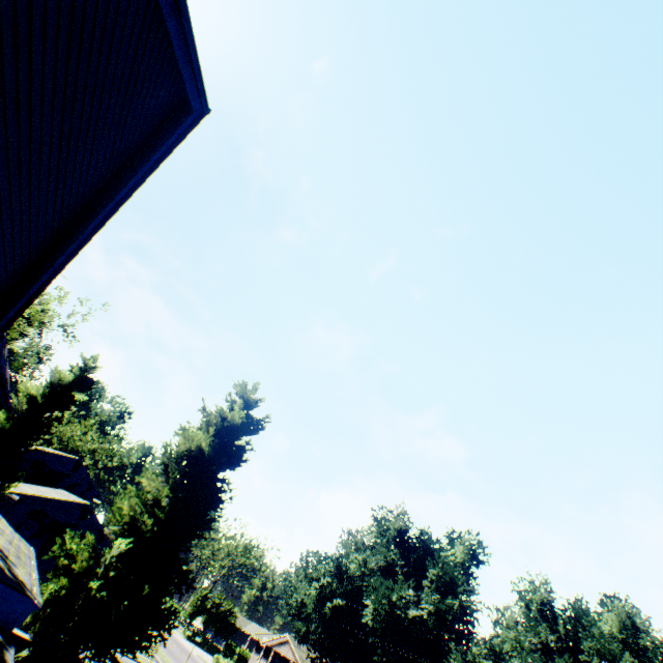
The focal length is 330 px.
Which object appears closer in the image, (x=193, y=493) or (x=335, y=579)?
(x=193, y=493)

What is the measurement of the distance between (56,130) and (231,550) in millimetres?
91517

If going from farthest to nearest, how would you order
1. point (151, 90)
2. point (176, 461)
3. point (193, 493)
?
1. point (176, 461)
2. point (193, 493)
3. point (151, 90)

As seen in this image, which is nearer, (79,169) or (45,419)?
(79,169)

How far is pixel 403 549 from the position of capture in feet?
127

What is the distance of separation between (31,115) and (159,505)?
18.8 meters

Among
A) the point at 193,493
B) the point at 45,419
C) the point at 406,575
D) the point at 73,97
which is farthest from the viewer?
the point at 406,575

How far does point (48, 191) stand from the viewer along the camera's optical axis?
5883 mm

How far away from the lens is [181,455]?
19328 millimetres

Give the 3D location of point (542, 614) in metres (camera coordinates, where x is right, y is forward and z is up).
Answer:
(29.11, 45.78, -39.13)

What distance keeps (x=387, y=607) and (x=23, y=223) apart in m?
39.2

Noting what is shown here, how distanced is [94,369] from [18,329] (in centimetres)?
1115

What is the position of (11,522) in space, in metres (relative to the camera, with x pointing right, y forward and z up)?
(-27.17, 28.19, -16.25)

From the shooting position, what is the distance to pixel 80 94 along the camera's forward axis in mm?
4797

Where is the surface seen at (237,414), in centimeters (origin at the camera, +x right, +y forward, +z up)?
(-593, 2095, -527)

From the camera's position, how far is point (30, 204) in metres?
5.81

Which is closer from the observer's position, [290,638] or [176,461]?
[176,461]

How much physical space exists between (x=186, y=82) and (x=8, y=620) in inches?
401

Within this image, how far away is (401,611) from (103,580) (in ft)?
89.8

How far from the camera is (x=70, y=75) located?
14.5 feet

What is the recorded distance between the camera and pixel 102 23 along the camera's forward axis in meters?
4.20

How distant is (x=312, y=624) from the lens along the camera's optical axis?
3681 centimetres

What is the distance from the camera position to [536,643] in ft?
150
